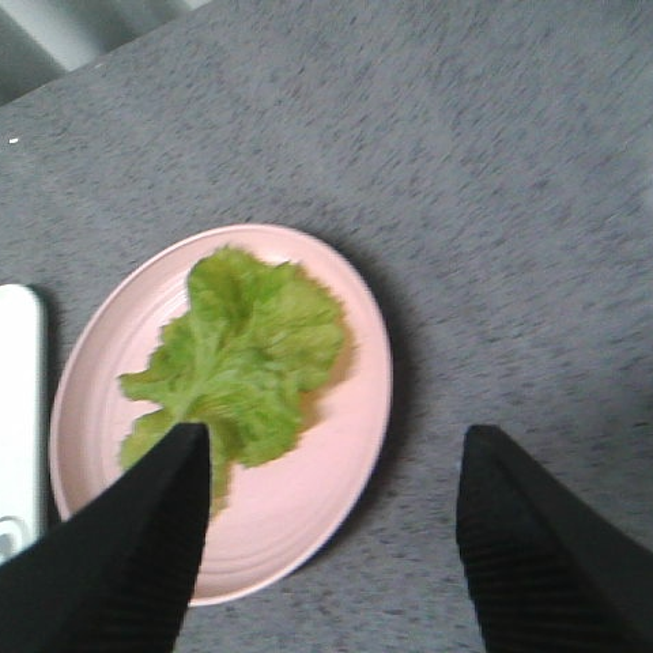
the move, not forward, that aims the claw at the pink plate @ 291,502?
Left by 2.1 cm, down by 13.6 cm

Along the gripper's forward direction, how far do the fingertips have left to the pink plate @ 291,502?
17.1 cm

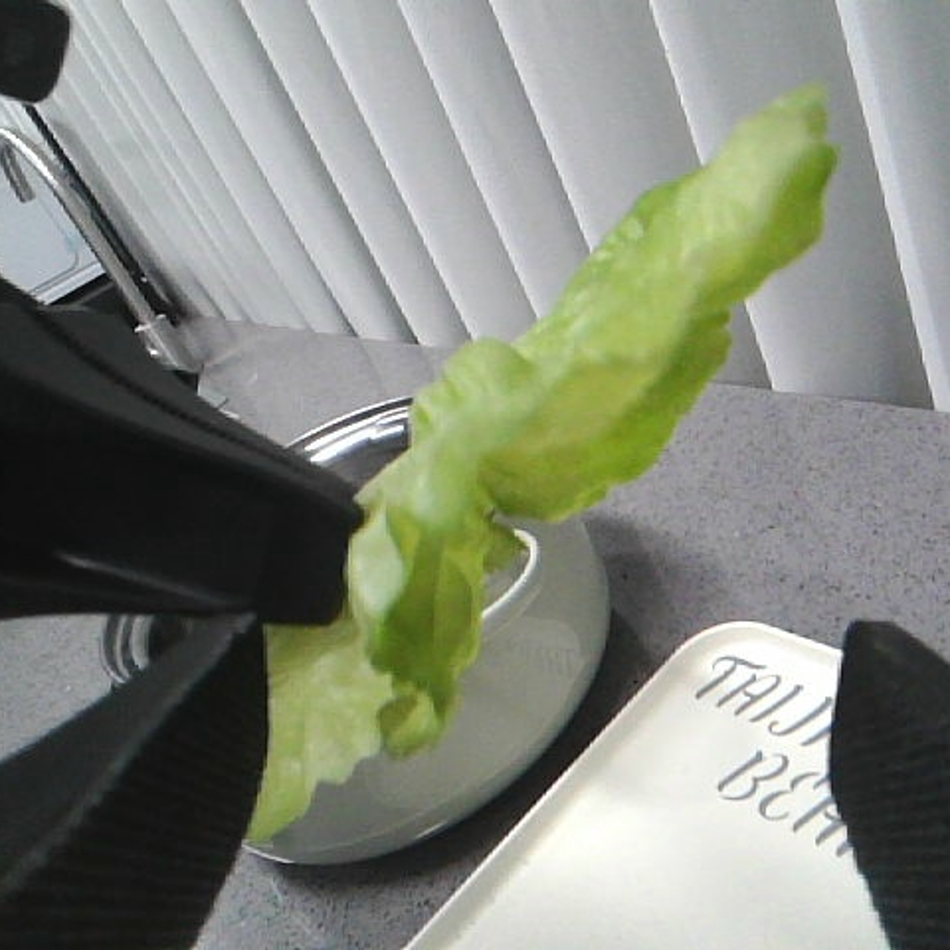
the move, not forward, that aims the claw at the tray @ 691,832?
Right by 5.9 cm, down by 23.2 cm

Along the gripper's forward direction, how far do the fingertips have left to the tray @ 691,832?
23.0 cm

